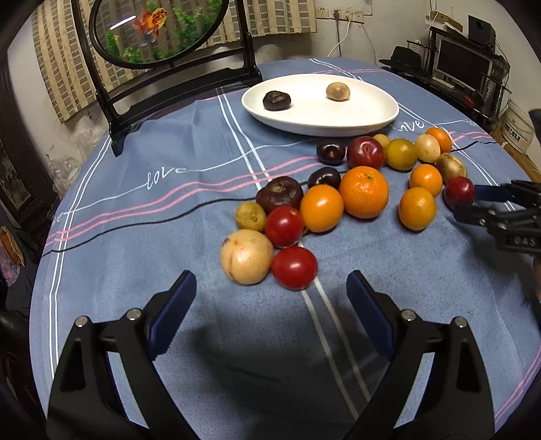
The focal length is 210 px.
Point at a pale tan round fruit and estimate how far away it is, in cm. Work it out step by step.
Pixel: (246, 256)
Endpoints: (232, 279), (260, 232)
Apparent span = √((260 − 232)² + (279 − 232)²) = 55 px
Real span ≈ 3.9 cm
Depth = focal length × real span / apparent span = 210 × 3.9 / 55 = 14.9 cm
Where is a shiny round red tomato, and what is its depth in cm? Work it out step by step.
Pixel: (294, 267)
Endpoints: (275, 255), (313, 280)
Apparent span = √((313 − 275)² + (280 − 255)²) = 45 px
Real span ≈ 3.0 cm
Depth = focal length × real span / apparent span = 210 × 3.0 / 45 = 14.0 cm
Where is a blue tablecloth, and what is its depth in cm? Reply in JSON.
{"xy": [169, 220], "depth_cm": 19.7}
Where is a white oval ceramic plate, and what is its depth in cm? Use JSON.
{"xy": [372, 114], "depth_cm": 28.1}
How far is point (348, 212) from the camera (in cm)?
17.1
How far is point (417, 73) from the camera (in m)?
0.729
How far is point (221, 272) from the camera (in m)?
0.158
